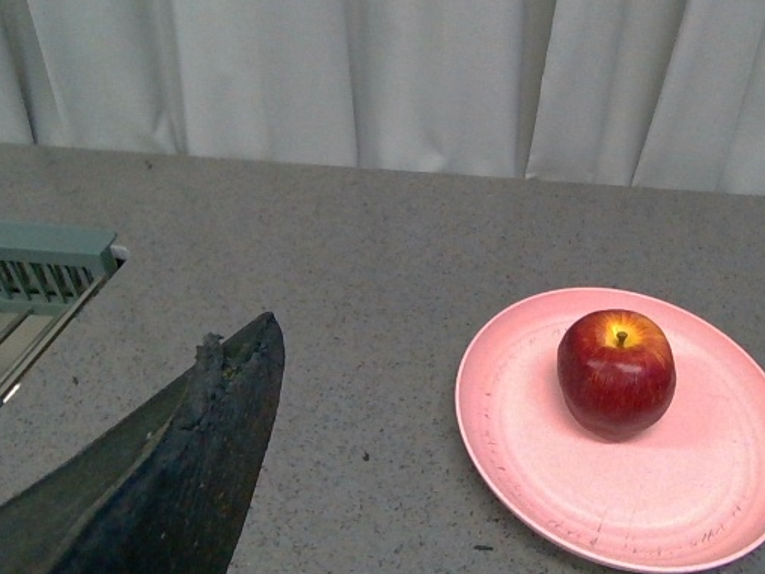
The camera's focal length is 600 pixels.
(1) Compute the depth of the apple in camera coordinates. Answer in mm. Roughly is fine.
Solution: 378 millimeters.
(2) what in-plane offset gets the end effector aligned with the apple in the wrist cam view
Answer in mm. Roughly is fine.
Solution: Right 80 millimeters, down 196 millimeters.
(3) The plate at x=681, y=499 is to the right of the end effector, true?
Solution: Yes.
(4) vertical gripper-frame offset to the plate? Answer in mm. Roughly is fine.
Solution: Down 268 millimeters.
